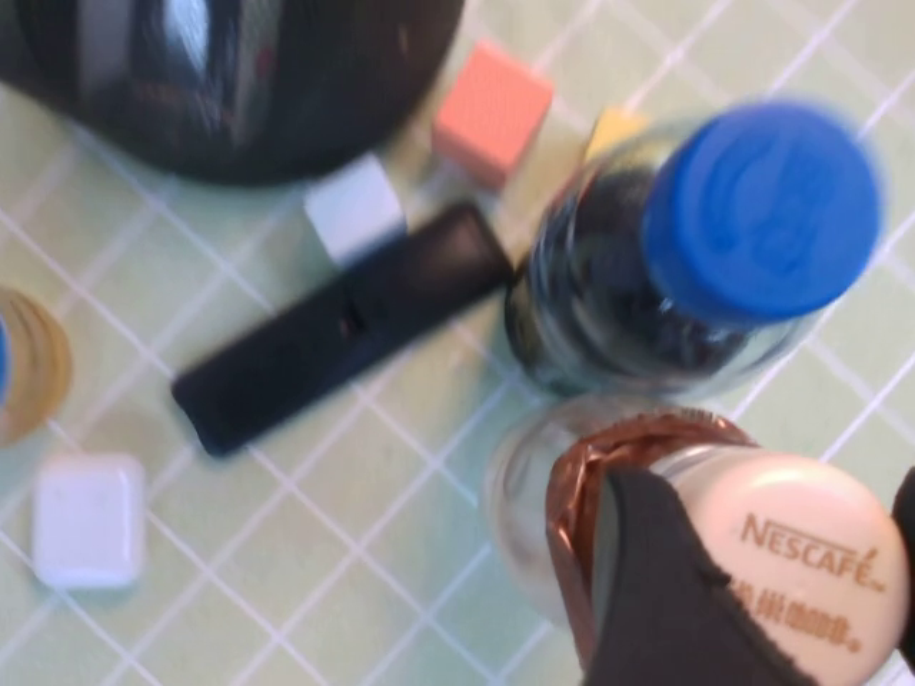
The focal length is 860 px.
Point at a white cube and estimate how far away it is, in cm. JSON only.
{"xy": [355, 207], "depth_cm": 33.0}
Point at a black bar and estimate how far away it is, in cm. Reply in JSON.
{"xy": [345, 322], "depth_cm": 34.8}
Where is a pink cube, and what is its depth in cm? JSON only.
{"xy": [489, 113], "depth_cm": 33.0}
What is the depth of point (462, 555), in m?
0.359
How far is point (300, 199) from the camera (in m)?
0.364
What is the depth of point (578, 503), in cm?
15.0
